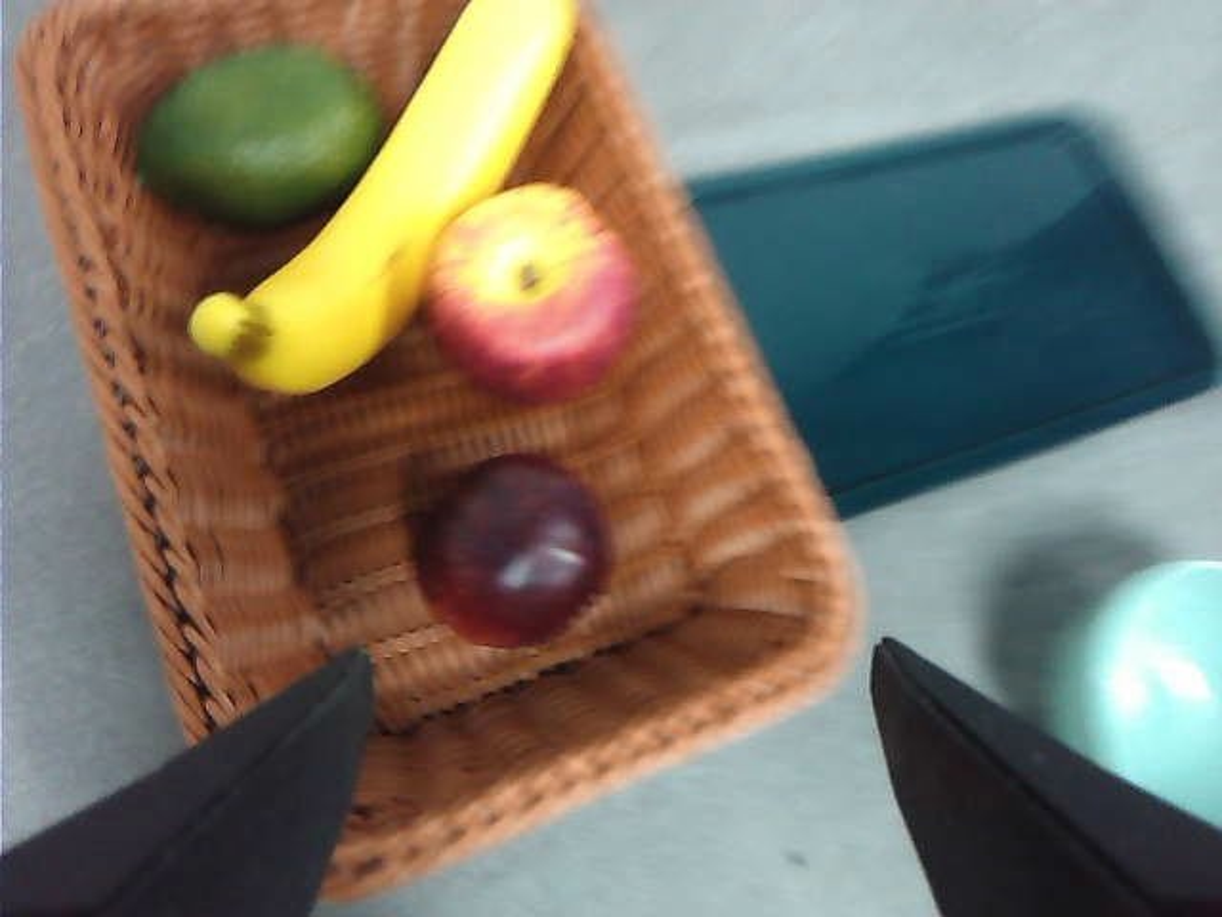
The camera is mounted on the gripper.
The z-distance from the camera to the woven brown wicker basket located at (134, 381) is 250 mm.
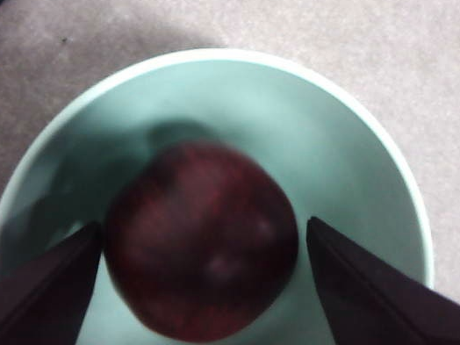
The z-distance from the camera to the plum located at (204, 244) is 98 mm.
